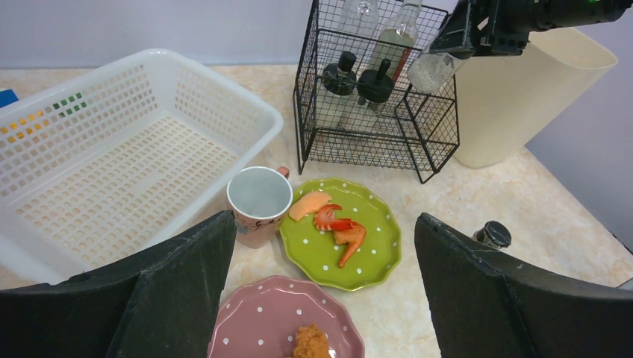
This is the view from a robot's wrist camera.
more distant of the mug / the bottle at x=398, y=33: bottle
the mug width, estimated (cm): 7.4
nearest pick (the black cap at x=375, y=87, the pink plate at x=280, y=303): pink plate
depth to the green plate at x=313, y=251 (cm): 47.3
